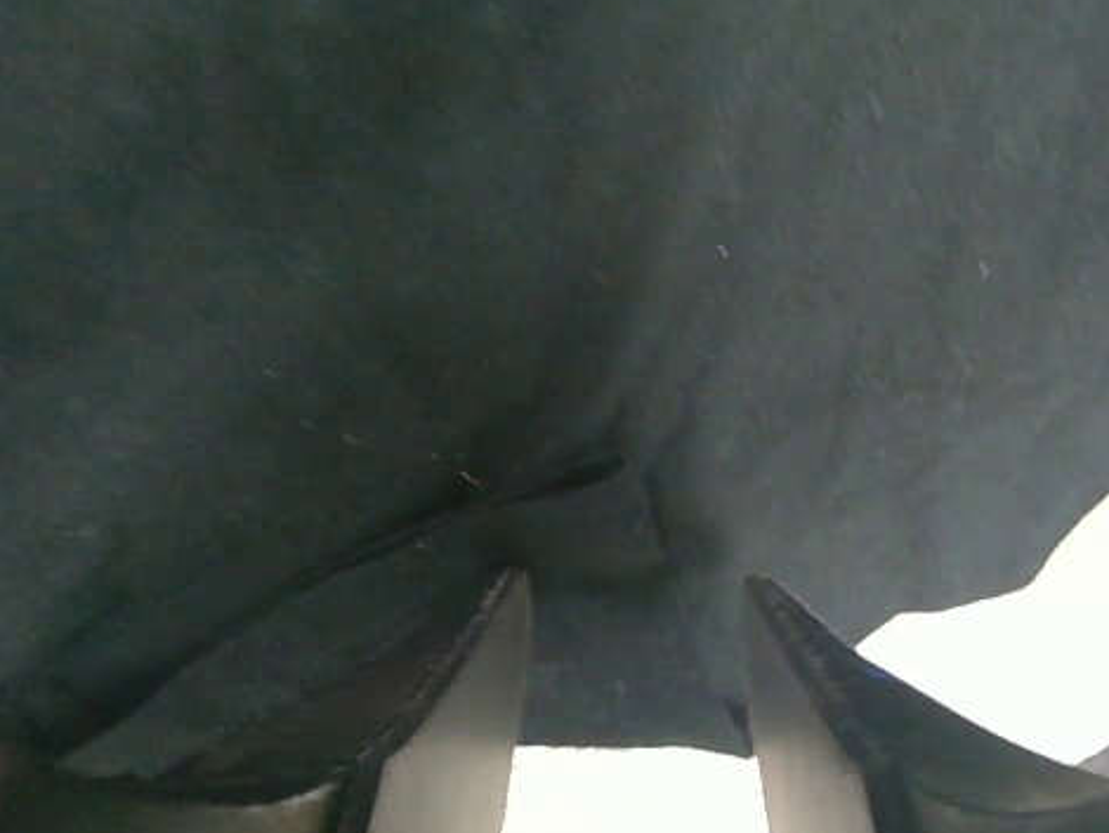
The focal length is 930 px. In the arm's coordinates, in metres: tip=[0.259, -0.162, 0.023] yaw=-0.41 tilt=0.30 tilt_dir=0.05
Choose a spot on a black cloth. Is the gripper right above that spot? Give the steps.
Black cloth: pixel (650, 253)
Where the gripper would land: (621, 564)
Error right in the image ≈ 0.005 m
Error up in the image ≈ 0.057 m
Image right, in the arm's axes = (cos(yaw), sin(yaw)) = (cos(-0.41), sin(-0.41)) = (0.917, -0.399)
Image up, in the arm's axes = (-sin(yaw), cos(yaw)) = (0.399, 0.917)
Move = error right × image right + error up × image up = 0.005 × (0.917, -0.399) + 0.057 × (0.399, 0.917) = (0.027, 0.050) m
Goal = tip + move = (0.259, -0.162) + (0.027, 0.050) = (0.286, -0.112) m
Distance to move = √(0.027² + 0.050²) = 0.057 m
Lined up (within 0.02 m)? 0.057 ≥ 0.02, so no
